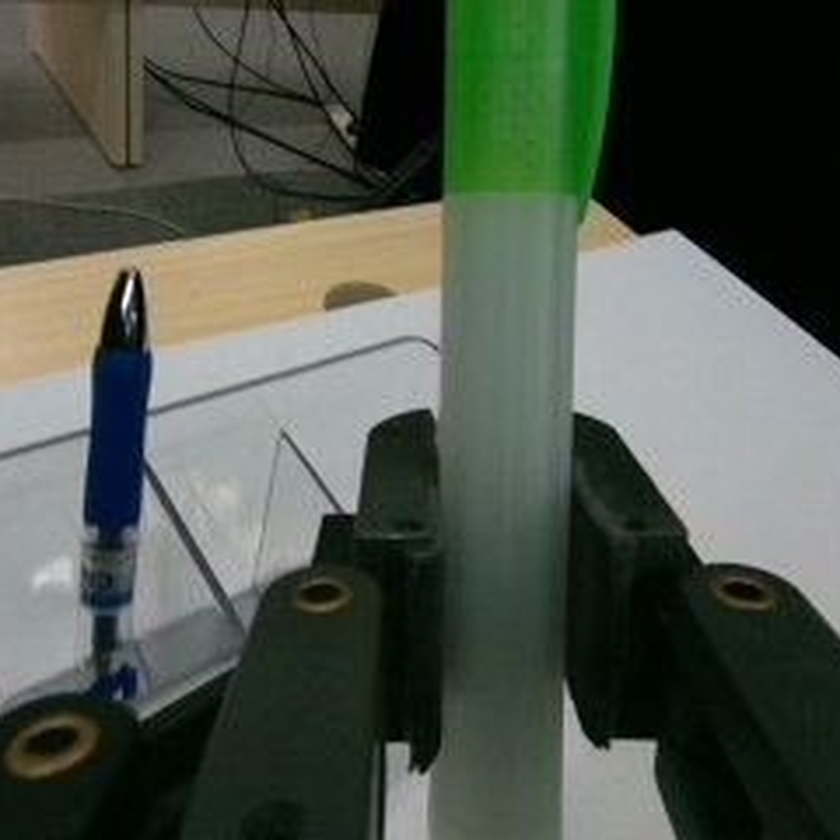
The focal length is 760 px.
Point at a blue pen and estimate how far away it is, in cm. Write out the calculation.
Position in the image: (120, 358)
Edge pixels: (84, 482), (140, 485)
Span in pixels = √((140 − 84)² + (485 − 482)²) = 56 px
Real span ≈ 1.1 cm
Depth = focal length × real span ÷ span in pixels = 760 × 1.1 ÷ 56 = 14.9 cm
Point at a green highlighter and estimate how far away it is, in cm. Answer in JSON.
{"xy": [498, 113], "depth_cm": 7.4}
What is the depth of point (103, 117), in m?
1.60
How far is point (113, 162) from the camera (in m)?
1.64
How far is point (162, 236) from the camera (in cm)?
150.8
